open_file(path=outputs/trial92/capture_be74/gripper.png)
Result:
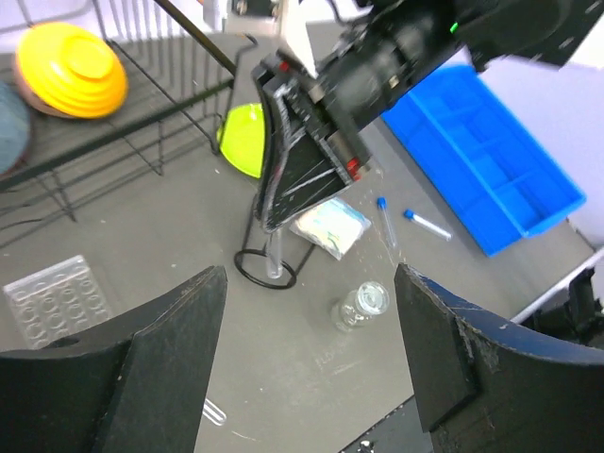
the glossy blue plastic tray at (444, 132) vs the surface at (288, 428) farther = The glossy blue plastic tray at (444, 132).
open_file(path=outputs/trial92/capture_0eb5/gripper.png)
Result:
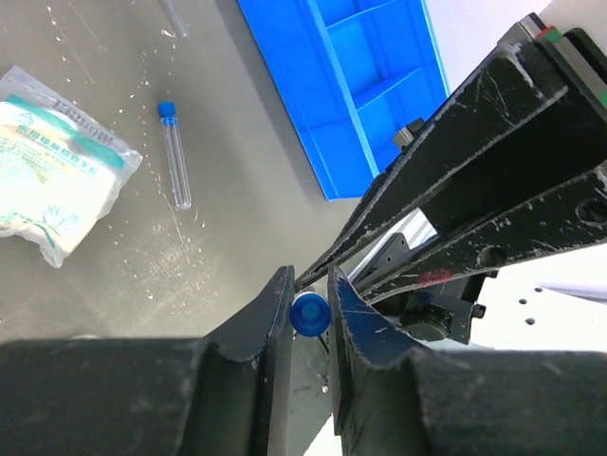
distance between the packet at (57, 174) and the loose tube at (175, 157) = 103 mm.
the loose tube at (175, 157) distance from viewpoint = 315 mm.
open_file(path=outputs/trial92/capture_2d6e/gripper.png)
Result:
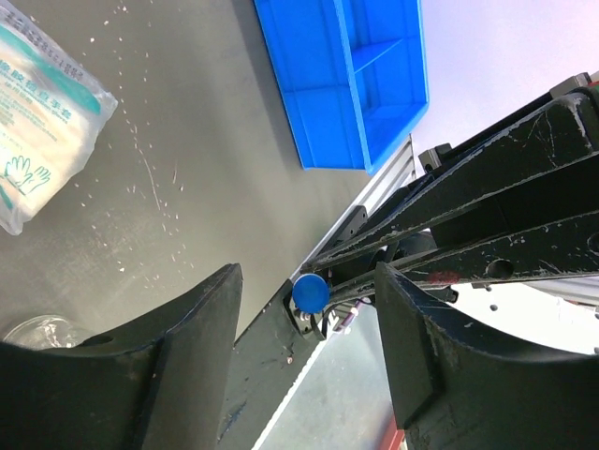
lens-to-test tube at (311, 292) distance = 130 mm.
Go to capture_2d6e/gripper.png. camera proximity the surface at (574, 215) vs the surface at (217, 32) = The surface at (574, 215).
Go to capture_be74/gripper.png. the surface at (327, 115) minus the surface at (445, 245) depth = -355 mm.
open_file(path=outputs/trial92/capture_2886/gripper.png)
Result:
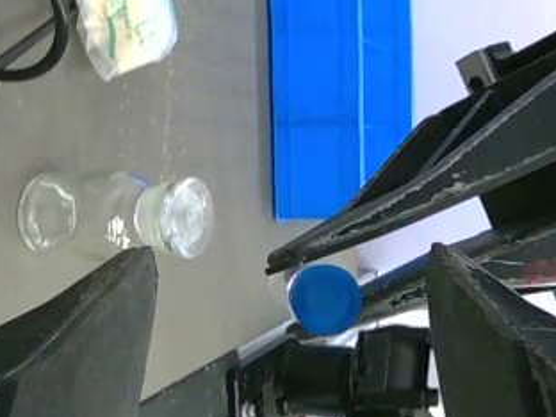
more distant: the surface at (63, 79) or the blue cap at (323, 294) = The surface at (63, 79).
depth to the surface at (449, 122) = 198 mm.
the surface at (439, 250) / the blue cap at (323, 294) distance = 35 mm.
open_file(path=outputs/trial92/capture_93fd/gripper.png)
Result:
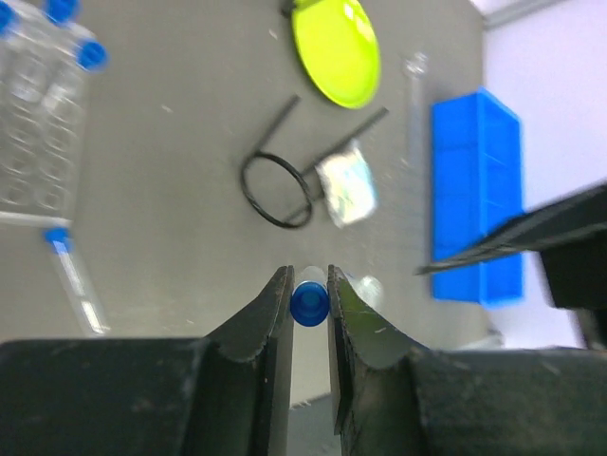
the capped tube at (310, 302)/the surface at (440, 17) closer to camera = The capped tube at (310, 302).
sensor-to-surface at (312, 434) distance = 415 mm.
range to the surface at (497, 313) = 832 mm.
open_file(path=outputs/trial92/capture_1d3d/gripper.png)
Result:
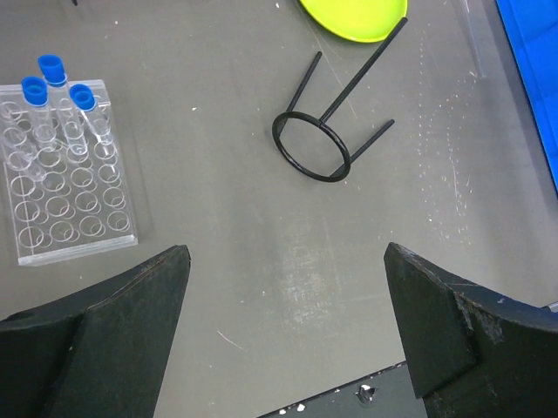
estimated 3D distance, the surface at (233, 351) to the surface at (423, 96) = 361 mm.
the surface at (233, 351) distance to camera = 295 mm.
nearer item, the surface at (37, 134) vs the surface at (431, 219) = The surface at (37, 134).
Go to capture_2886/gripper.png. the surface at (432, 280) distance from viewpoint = 132 mm.
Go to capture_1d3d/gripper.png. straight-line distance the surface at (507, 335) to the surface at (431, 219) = 344 mm.
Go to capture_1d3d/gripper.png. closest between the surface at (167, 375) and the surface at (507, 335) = The surface at (507, 335).
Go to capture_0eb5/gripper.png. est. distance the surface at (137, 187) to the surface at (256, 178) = 116 mm.
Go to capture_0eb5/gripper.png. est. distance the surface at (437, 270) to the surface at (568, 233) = 43 mm.
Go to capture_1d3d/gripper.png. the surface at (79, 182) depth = 262 mm.
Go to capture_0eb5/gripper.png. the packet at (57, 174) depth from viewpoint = 226 mm.
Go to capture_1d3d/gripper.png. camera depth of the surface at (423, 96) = 416 mm.
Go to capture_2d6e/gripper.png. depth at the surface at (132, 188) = 255 mm.
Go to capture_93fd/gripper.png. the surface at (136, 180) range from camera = 296 mm.
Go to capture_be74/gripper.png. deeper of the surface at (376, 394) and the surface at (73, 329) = The surface at (376, 394).
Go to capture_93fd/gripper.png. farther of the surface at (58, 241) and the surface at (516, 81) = The surface at (516, 81).
